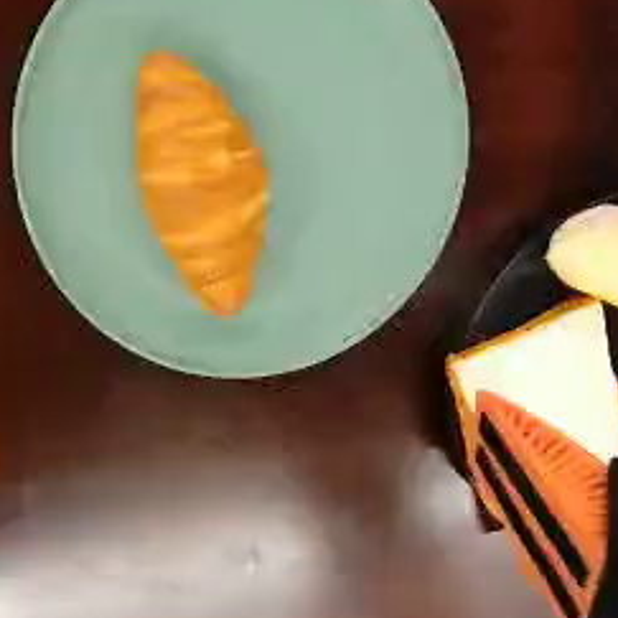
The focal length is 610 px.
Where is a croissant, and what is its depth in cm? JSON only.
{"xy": [202, 184], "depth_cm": 30.2}
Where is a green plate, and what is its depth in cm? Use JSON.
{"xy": [367, 148], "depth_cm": 34.5}
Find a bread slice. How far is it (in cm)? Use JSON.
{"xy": [555, 377], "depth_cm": 37.3}
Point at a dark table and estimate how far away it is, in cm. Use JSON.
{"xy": [227, 606], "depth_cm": 41.7}
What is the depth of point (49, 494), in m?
0.373
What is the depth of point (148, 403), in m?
0.371
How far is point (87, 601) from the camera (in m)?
0.396
